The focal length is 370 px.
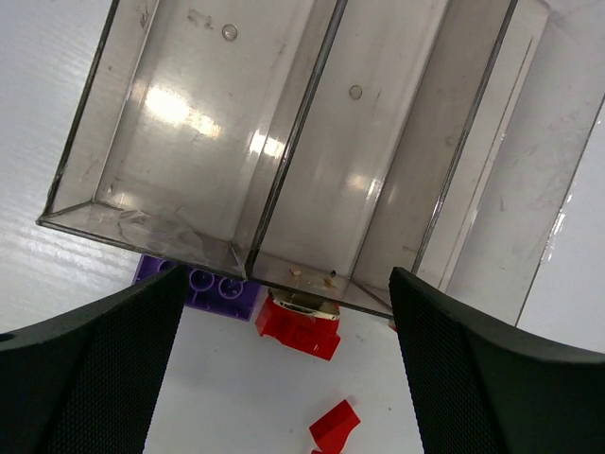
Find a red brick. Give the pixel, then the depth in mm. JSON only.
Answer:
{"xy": [301, 326], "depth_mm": 216}

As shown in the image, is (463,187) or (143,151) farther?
(463,187)

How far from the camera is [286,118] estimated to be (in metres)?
0.210

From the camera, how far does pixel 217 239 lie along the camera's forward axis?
0.211 meters

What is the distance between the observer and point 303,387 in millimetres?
242

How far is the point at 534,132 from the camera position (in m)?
0.260

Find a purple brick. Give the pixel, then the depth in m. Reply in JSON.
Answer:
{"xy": [203, 285], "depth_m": 0.195}

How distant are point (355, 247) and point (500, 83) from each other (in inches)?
5.79

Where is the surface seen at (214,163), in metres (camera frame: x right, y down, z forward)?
(-0.048, -0.036, 0.204)

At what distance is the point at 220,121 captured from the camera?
0.659 ft

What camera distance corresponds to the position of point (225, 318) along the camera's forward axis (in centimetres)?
22.0

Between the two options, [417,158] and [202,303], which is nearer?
[202,303]

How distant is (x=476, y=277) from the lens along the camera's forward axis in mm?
267

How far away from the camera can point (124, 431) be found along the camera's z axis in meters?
0.100

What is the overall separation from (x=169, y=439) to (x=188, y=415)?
0.059ft

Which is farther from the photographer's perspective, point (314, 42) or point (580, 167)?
point (580, 167)

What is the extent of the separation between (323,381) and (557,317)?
7.93 inches

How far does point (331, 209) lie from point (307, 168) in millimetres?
29

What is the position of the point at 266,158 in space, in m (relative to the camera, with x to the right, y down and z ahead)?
(-0.020, -0.040, 0.211)
